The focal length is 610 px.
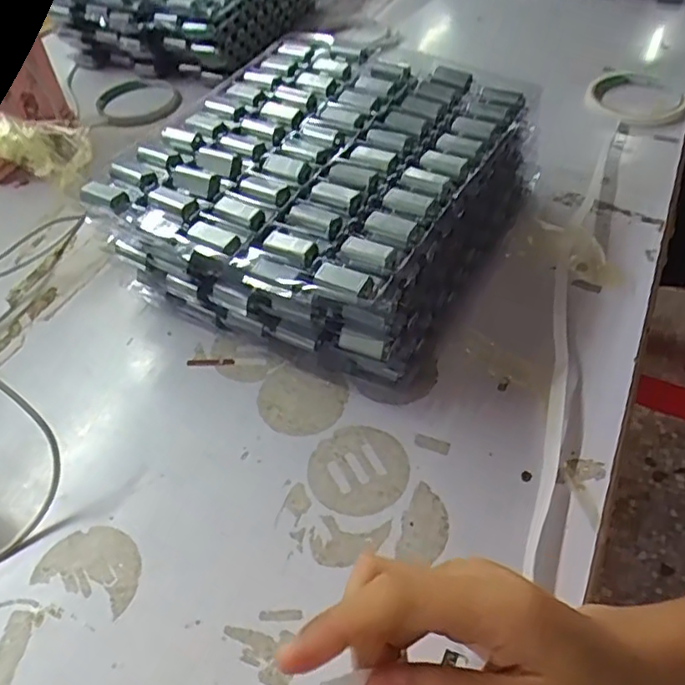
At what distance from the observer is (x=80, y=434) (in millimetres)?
364

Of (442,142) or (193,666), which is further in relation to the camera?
(442,142)

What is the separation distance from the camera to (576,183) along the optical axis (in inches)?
19.23

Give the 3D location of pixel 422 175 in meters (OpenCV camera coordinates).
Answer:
(0.047, -0.099, 0.360)

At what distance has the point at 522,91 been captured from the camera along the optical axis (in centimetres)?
42.0

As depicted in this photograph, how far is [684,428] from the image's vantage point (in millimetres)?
1166

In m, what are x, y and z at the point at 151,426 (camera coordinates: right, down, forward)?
(-0.113, 0.050, 0.362)

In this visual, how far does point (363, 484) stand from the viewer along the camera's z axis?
331 mm

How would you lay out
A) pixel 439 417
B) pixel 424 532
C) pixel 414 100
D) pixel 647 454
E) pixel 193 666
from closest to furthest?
1. pixel 193 666
2. pixel 424 532
3. pixel 439 417
4. pixel 414 100
5. pixel 647 454

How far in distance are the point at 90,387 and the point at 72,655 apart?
0.525ft

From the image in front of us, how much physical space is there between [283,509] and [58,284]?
25.7 centimetres

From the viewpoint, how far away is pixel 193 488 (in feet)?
1.098

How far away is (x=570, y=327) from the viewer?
15.58 inches

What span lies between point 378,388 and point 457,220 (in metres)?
0.114

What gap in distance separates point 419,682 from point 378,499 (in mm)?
135

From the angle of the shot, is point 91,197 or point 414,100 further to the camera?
point 414,100

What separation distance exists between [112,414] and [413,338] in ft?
0.617

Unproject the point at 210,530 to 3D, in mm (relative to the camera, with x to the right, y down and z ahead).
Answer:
(-68, 98, 317)

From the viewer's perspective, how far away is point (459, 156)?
37.5 cm

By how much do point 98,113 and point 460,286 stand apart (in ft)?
1.380

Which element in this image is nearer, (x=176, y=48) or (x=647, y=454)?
(x=176, y=48)

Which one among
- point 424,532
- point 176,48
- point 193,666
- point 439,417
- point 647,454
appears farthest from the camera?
point 647,454

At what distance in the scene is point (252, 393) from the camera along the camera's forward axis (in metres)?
0.376
